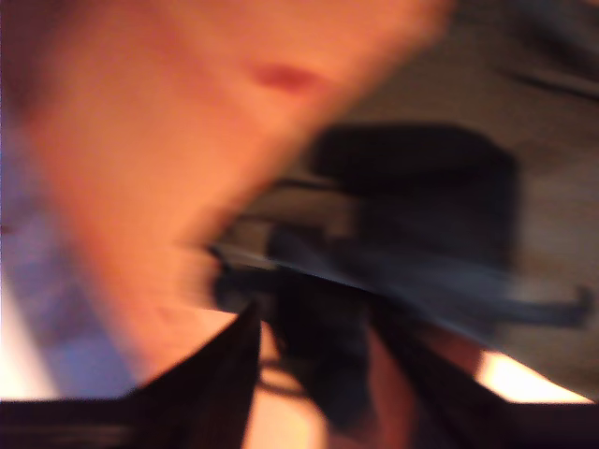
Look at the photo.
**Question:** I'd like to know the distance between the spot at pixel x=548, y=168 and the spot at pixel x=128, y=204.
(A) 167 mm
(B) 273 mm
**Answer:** (B)

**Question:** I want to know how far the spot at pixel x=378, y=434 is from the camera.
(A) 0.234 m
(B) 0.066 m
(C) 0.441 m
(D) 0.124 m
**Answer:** (A)

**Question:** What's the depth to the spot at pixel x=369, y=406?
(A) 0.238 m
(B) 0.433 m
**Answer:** (A)

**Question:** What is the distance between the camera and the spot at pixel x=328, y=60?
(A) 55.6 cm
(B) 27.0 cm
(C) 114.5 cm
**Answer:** (B)

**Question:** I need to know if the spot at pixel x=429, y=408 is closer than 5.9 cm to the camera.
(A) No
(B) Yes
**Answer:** (A)

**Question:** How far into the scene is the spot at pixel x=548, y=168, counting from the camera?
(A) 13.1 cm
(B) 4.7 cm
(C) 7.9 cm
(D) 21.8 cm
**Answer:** (D)

